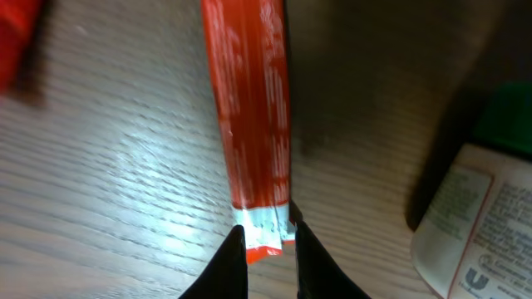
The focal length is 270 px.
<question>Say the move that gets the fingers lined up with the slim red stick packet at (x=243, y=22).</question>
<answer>left 7 mm, then up 72 mm</answer>
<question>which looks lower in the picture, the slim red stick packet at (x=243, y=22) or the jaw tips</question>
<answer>the jaw tips</answer>
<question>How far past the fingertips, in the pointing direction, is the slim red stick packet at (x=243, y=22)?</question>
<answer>34 mm</answer>
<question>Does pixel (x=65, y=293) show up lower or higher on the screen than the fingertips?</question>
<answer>lower</answer>
